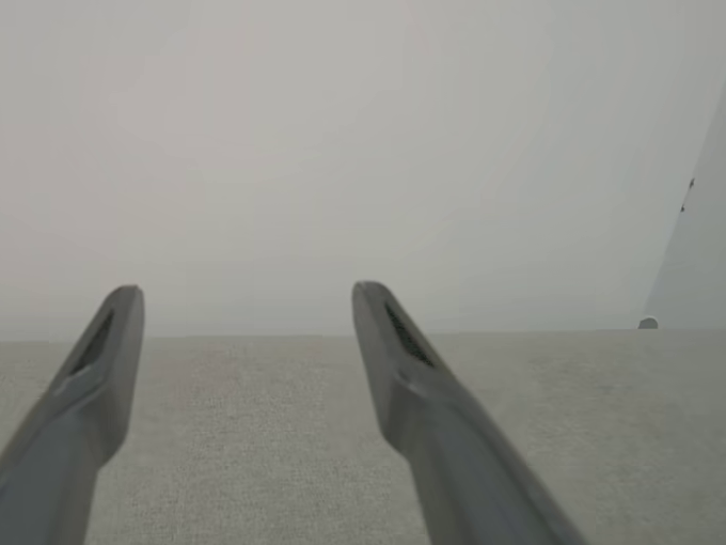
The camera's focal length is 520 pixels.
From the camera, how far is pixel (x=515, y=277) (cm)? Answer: about 75.1 cm
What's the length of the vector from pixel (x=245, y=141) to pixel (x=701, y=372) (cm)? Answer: about 47.9 cm
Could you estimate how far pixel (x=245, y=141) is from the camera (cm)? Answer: about 55.4 cm
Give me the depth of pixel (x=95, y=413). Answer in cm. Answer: about 7.2 cm
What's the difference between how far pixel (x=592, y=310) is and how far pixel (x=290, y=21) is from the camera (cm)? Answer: about 29.5 cm
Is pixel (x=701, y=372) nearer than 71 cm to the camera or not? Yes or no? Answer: yes
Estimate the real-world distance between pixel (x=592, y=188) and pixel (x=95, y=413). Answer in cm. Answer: about 75.5 cm
